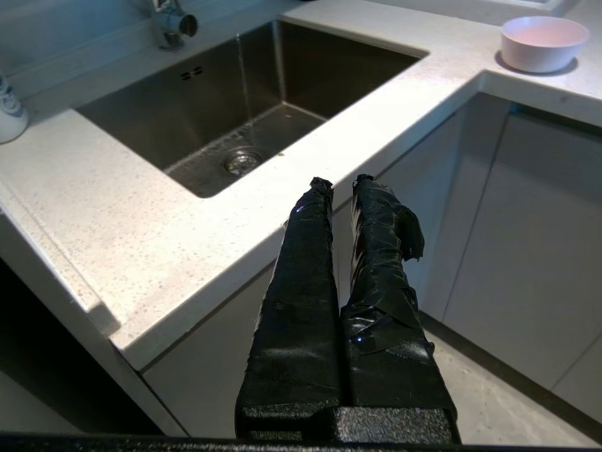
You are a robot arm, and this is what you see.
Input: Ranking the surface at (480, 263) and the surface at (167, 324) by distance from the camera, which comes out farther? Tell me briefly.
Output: It's the surface at (480, 263).
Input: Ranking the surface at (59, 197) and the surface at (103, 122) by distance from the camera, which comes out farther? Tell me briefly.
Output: It's the surface at (103, 122).
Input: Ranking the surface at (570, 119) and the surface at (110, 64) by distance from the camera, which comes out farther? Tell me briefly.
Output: It's the surface at (110, 64).
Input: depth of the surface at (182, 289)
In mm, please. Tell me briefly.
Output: 378 millimeters.
